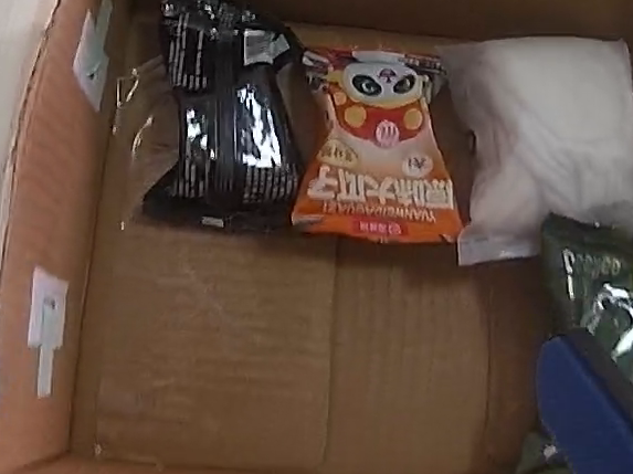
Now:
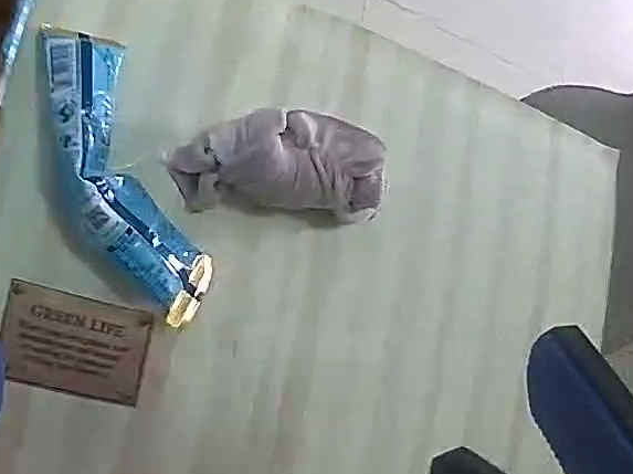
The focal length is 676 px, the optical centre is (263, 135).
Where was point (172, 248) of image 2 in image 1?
out of view
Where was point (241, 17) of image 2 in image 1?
out of view
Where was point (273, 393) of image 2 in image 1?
out of view
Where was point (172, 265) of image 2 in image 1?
out of view
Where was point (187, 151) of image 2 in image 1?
out of view
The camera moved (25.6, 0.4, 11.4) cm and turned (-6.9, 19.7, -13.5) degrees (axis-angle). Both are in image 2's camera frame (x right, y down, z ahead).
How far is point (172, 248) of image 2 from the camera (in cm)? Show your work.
In image 1: out of view, so can't triangulate
Estimated depth ≈ 36.2 cm
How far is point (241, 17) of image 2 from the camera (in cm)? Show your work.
In image 1: out of view, so can't triangulate
Estimated depth ≈ 42.0 cm
